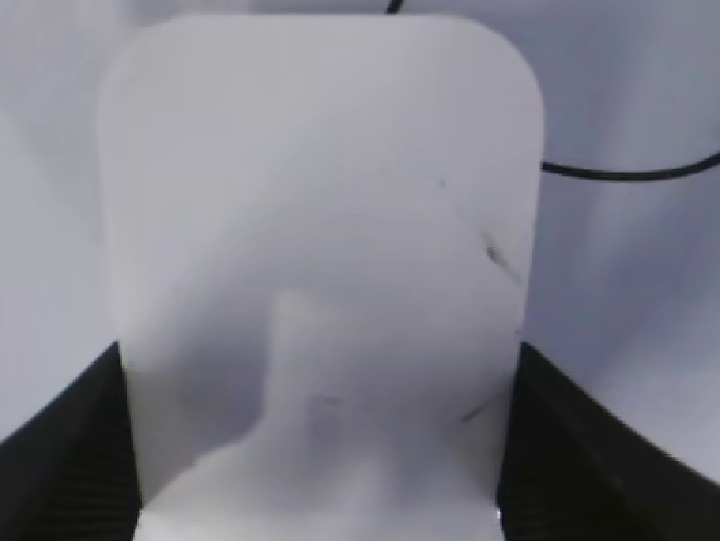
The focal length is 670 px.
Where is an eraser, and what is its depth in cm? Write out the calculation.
Pixel: (323, 282)
Endpoints: (113, 304), (523, 304)
Apparent size = 523 − 113 = 410 px
True size ≈ 6.1 cm
Depth = focal length × true size / apparent size = 670 × 6.1 / 410 = 10.0 cm
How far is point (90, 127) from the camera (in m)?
0.142
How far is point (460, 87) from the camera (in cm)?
9.2
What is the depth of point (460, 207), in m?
0.096
